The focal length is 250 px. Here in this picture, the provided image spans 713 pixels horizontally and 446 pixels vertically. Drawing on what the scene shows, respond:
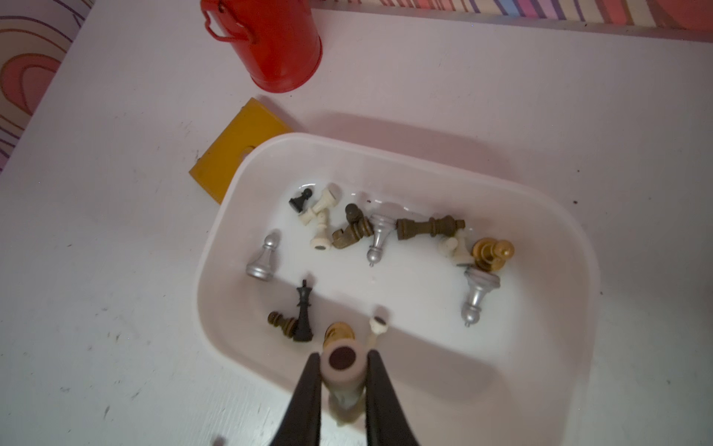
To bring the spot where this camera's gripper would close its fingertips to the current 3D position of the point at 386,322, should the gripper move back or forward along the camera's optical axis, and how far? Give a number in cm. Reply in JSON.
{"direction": "forward", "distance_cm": 12.0}

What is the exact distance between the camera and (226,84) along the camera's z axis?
0.314 metres

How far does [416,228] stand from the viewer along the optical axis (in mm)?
215

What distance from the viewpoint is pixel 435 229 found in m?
0.210

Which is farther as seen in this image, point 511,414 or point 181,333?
point 181,333

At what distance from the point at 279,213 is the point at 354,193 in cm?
8.0

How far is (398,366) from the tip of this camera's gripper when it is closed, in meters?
0.134

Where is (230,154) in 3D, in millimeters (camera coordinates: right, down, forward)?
(-121, -68, 266)

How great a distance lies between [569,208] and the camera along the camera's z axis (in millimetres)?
210

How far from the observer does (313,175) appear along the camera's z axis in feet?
0.797

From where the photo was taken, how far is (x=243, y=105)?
0.988 feet

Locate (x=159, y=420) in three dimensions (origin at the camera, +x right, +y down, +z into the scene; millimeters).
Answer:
(-175, 175, 235)

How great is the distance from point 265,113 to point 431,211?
19.6cm

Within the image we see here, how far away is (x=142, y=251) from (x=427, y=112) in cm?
34.2

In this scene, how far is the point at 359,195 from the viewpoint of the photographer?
0.239 meters

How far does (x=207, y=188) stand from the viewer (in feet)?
0.863

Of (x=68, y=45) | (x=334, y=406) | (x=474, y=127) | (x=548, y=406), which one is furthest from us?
(x=68, y=45)

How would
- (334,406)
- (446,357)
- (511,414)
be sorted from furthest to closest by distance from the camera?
1. (446,357)
2. (511,414)
3. (334,406)

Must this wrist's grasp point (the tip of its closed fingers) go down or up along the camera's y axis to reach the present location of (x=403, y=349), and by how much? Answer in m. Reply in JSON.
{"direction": "down", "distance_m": 0.048}

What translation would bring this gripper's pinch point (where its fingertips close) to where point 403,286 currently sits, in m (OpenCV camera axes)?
(0.052, 0.002, 0.123)

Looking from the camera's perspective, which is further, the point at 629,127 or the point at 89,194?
the point at 89,194

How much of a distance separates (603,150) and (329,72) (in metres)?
0.273

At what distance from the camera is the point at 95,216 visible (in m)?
0.306

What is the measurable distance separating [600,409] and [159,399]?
36.7 cm

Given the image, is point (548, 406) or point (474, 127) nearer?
point (548, 406)

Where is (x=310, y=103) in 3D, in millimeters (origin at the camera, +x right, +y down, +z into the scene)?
(-38, -127, 284)

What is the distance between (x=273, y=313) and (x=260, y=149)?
0.135m
